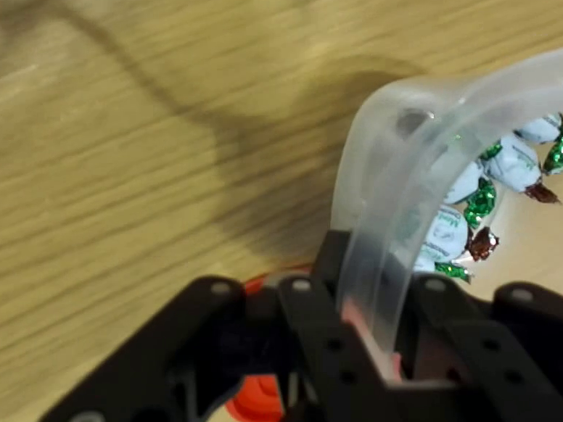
[request] point 116,415 vs point 498,125, which is further away
Format: JSON
[reply] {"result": "point 498,125"}
[request] point 211,127 vs point 159,361, which is further away
Format: JSON
[reply] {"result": "point 211,127"}
[request] point 57,72 vs point 505,27, which is further away
Format: JSON
[reply] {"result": "point 505,27"}
[request] What's the range from the camera to point 246,153? Answer in centimeters. Format: JSON
[reply] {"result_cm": 23.8}
[request] Between point 505,27 and point 498,125, what's the distance? Answer in centimeters. Format: JSON
[reply] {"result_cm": 13.9}
